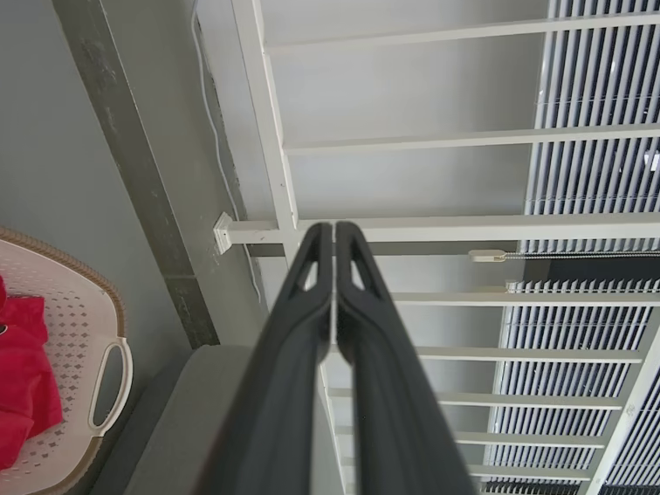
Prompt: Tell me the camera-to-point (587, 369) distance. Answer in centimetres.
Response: 113

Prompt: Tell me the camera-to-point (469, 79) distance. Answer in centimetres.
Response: 94

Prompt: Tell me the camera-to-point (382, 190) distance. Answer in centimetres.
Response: 113

